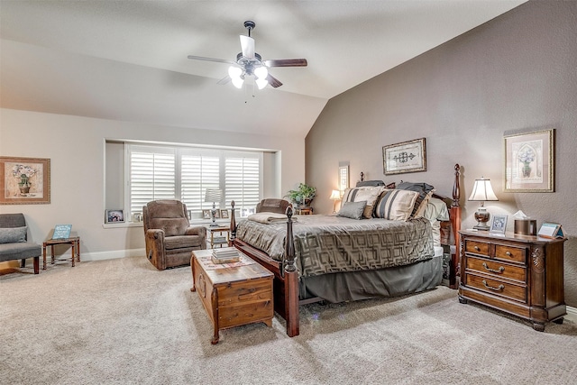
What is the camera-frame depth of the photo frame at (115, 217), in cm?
548.0
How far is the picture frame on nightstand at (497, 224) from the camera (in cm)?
299.8
